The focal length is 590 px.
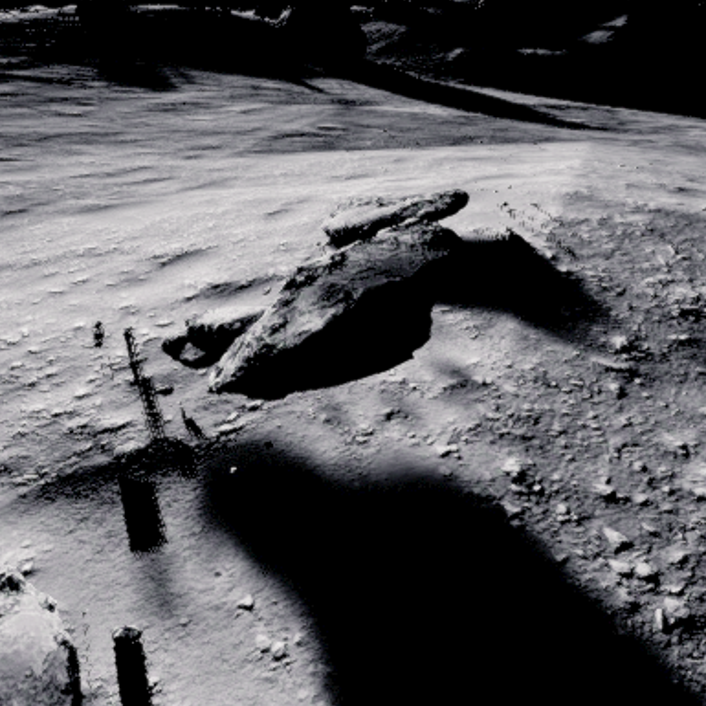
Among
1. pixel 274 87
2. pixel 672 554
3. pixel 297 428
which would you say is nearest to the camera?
pixel 672 554

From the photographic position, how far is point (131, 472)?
2.63 m

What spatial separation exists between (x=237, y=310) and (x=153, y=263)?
2.48 metres

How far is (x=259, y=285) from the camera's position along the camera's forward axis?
4.31m

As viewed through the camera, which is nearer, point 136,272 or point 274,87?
point 136,272

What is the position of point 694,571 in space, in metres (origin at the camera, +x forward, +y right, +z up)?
(2.22, 1.16, -0.73)

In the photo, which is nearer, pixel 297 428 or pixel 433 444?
pixel 433 444

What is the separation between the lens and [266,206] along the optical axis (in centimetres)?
636

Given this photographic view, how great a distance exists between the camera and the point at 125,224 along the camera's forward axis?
643 cm

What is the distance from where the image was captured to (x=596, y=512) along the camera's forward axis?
2389mm

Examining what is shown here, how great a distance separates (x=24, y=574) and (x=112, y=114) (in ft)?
50.3

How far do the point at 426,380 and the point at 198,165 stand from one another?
8446 mm

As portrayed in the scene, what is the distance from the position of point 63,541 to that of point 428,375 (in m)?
1.84

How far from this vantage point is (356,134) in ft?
43.0

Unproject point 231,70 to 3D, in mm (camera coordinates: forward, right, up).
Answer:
(22399, -4906, 11445)

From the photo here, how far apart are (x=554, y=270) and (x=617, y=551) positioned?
7.50ft

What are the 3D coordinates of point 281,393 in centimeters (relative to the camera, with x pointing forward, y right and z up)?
(235, -29, -15)

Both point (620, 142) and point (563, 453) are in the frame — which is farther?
point (620, 142)

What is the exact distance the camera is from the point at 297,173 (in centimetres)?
898

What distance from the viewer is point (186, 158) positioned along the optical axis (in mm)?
10695

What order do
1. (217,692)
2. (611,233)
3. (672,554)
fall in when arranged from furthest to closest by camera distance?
(611,233) → (672,554) → (217,692)

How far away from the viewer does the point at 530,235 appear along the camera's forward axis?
4.62 meters

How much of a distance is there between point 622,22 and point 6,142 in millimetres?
77035
